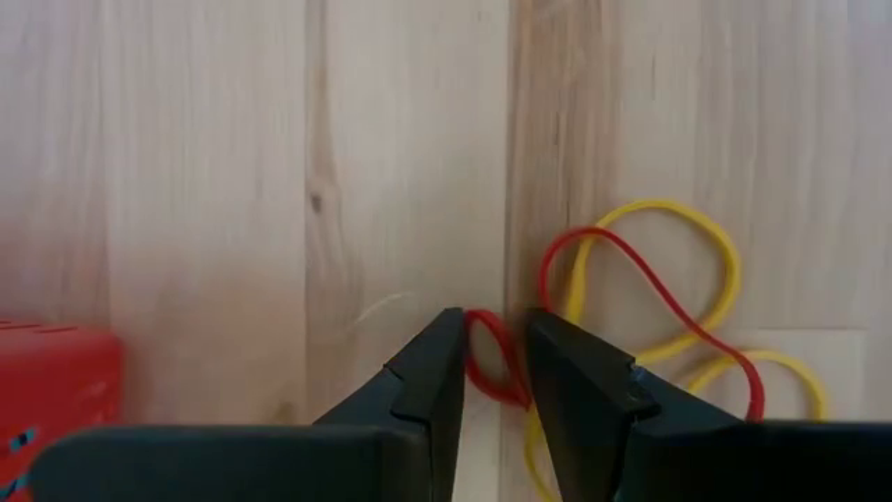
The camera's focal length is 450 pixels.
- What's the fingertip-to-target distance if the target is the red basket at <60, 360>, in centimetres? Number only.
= 8.9
